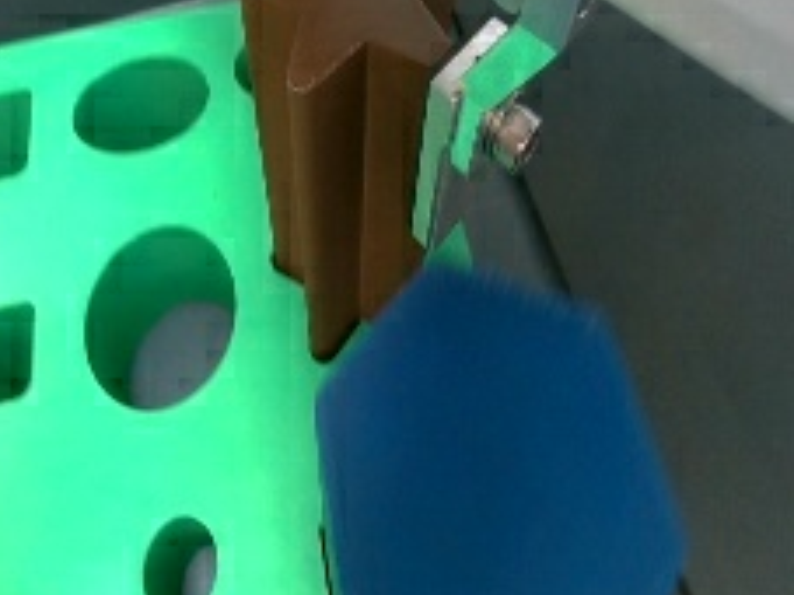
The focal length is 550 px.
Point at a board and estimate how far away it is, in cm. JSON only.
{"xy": [40, 246], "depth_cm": 20.1}
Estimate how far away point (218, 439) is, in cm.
17.6
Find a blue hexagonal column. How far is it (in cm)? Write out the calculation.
Pixel: (491, 509)
Endpoints: (323, 472), (662, 472)
Size in pixels = 662 - 323 = 339 px
True size ≈ 4.6 cm
Distance = focal length · true size / size in pixels = 550 · 4.6 / 339 = 7.5 cm
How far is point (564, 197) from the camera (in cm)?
25.7
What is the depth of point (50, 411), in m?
0.179
